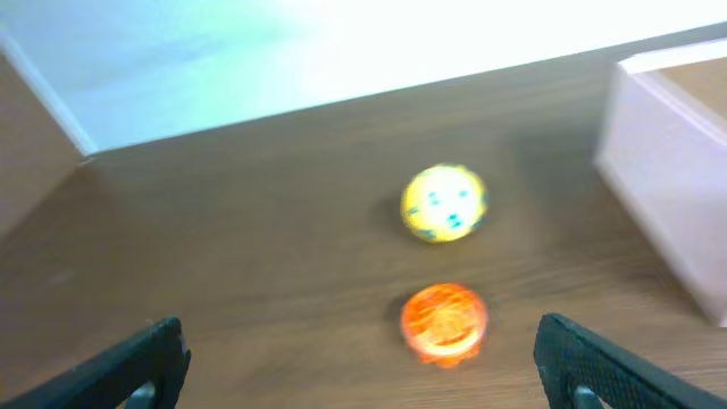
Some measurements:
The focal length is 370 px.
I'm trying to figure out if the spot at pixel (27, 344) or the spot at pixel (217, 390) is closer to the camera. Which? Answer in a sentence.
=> The spot at pixel (217, 390) is nearer the lens.
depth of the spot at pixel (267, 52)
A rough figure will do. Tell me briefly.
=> Depth: 56 centimetres.
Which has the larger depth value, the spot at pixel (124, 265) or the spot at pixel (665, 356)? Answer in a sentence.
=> The more distant is the spot at pixel (124, 265).
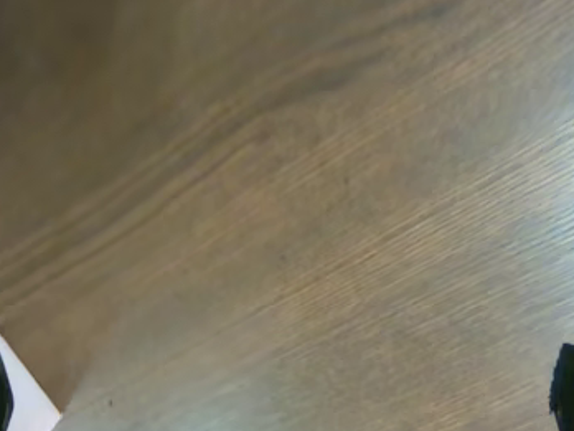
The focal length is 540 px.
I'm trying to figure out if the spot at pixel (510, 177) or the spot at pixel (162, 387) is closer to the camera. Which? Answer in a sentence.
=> The spot at pixel (510, 177) is nearer the lens.
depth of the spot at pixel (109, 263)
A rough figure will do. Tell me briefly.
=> Depth: 29 centimetres.
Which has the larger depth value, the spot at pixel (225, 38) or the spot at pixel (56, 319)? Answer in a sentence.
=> The more distant is the spot at pixel (56, 319).
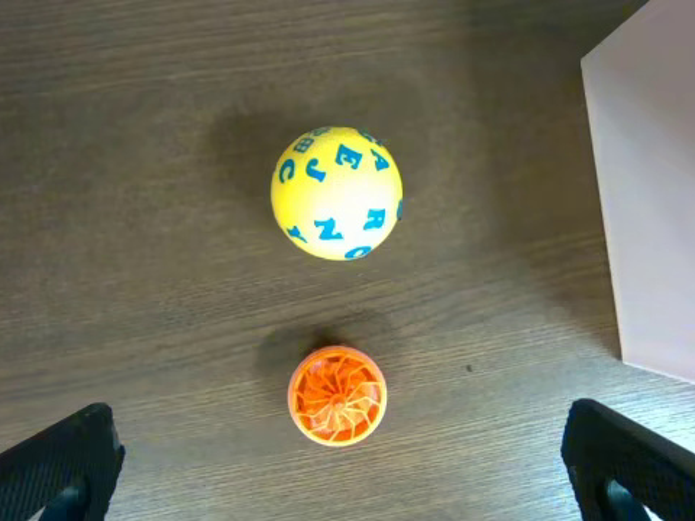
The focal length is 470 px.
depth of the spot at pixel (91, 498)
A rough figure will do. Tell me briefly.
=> Depth: 9 centimetres.
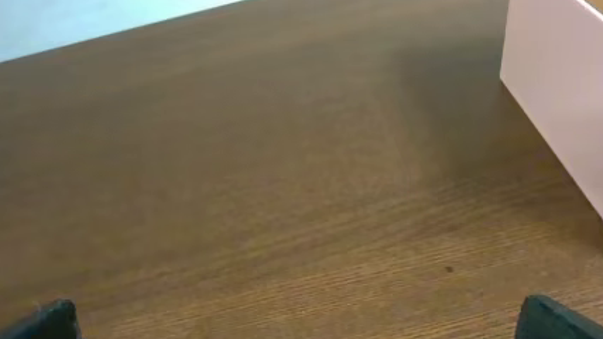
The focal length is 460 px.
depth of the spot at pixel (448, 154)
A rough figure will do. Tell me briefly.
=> Depth: 32 centimetres.
